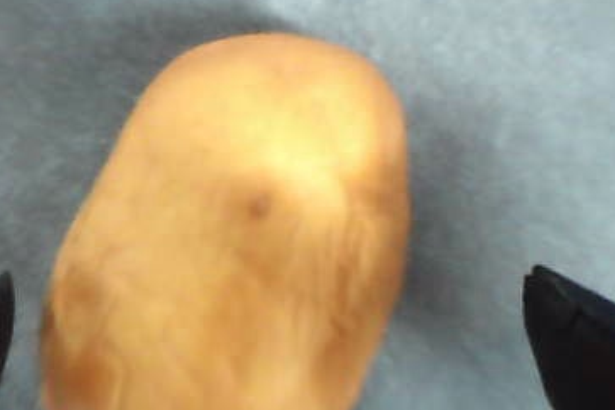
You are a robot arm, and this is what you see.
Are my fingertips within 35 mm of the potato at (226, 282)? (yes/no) Yes.
